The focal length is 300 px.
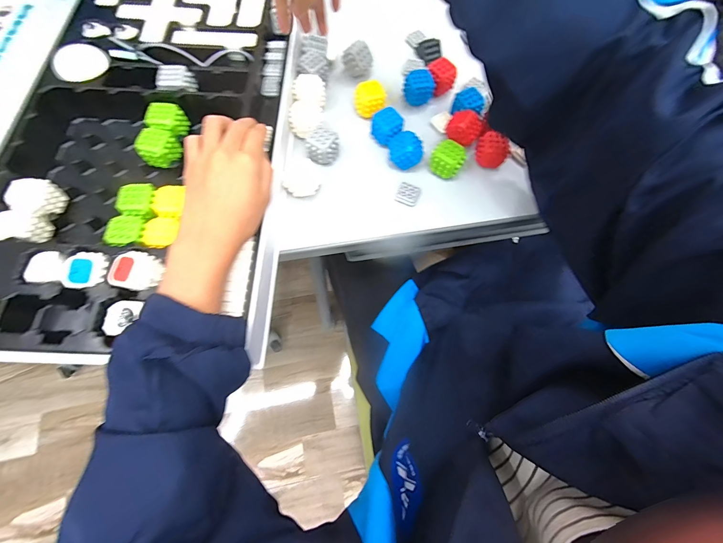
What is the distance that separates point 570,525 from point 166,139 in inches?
18.61

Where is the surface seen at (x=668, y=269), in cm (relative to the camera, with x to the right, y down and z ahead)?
(19.6, -0.1, 19.5)

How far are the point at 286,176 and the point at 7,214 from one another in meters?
0.281

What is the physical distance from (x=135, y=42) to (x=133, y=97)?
0.271 feet

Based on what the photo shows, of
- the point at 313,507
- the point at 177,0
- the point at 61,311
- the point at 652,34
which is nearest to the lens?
the point at 652,34

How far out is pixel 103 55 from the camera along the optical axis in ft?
1.218

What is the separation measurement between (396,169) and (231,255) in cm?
23.0

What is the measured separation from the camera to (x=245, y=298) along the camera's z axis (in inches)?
11.20

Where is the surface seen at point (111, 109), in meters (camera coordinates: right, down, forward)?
(-0.304, -0.197, 0.370)

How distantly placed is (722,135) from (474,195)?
0.693 ft

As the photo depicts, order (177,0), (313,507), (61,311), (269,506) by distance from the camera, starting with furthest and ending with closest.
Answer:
1. (313,507)
2. (177,0)
3. (61,311)
4. (269,506)

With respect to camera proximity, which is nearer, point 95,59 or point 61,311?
point 61,311

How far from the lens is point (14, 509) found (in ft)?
2.511

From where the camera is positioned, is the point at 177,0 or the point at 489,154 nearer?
the point at 489,154

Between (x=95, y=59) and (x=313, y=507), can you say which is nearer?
(x=95, y=59)

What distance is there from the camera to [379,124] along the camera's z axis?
37.2 centimetres

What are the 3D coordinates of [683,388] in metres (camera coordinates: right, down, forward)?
(0.158, 0.057, 0.149)

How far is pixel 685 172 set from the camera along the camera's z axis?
0.618 feet

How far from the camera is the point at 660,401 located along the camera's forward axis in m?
0.151

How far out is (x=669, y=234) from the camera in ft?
0.635

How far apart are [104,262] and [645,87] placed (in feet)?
1.496

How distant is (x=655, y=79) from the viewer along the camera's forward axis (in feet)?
0.657

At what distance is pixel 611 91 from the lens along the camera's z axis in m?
0.231
